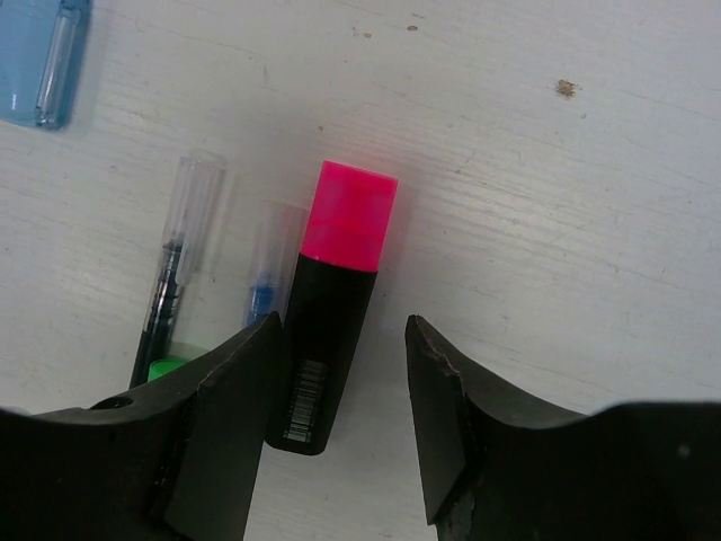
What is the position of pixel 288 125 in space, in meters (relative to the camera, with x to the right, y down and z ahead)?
(-0.025, -0.053, 0.155)

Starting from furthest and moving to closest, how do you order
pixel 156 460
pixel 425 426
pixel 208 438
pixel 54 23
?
pixel 54 23, pixel 425 426, pixel 208 438, pixel 156 460

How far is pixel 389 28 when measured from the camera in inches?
5.84

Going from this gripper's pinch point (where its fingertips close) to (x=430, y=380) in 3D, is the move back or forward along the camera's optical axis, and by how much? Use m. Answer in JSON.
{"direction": "back", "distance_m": 0.047}

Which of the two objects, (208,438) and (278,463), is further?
(278,463)

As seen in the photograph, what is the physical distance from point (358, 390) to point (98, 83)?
0.481 feet

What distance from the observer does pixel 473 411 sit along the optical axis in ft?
0.239

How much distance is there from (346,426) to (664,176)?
146 millimetres

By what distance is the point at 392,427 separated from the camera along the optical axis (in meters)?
0.171

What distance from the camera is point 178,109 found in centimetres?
15.6

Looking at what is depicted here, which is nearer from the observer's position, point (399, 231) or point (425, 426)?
point (425, 426)

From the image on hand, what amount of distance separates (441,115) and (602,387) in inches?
4.57

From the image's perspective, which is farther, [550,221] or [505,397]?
[550,221]

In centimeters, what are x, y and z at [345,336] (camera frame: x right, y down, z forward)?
(-0.5, 2.0, 15.3)

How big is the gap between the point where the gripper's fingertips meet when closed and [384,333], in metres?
0.022

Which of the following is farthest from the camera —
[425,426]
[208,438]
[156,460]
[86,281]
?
[86,281]

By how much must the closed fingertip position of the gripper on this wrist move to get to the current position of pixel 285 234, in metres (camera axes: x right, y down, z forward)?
(-0.021, -0.032, 0.010)

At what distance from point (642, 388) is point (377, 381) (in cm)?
9.9

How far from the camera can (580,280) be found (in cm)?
15.8

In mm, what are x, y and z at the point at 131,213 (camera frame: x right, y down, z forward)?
(-85, -24, 163)

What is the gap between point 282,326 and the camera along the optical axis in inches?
6.12

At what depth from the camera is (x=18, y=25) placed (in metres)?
0.143

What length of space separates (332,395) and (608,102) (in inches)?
5.48

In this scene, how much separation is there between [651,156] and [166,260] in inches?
6.96

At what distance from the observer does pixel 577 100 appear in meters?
0.149

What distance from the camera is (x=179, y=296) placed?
0.167m

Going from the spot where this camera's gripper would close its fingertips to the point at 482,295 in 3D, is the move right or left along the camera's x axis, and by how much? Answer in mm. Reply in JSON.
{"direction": "right", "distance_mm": 51}
